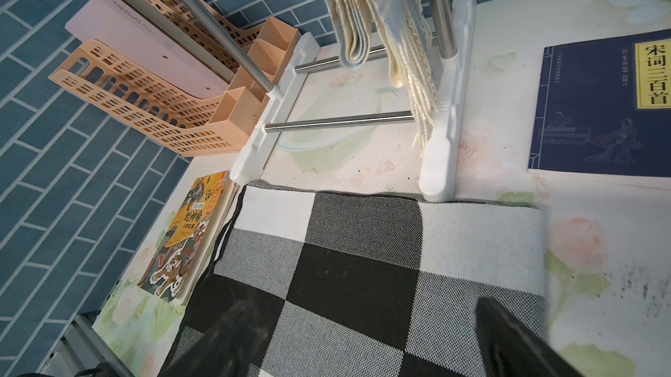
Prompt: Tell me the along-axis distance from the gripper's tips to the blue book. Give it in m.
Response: 0.20 metres.

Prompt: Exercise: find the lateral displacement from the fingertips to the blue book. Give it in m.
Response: Right by 0.28 metres.

